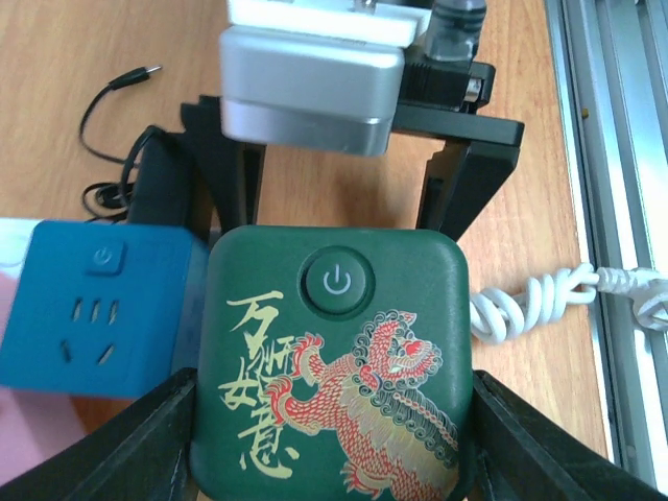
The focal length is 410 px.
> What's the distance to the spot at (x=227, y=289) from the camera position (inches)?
Somewhere near 3.3 inches.
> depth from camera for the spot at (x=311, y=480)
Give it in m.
0.076 meters.
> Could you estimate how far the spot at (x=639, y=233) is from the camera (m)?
It's about 0.245 meters away.
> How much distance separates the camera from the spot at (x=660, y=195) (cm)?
It's 25.3 centimeters away.
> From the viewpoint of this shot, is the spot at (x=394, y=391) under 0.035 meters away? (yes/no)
no
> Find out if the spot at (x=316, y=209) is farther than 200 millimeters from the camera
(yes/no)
yes
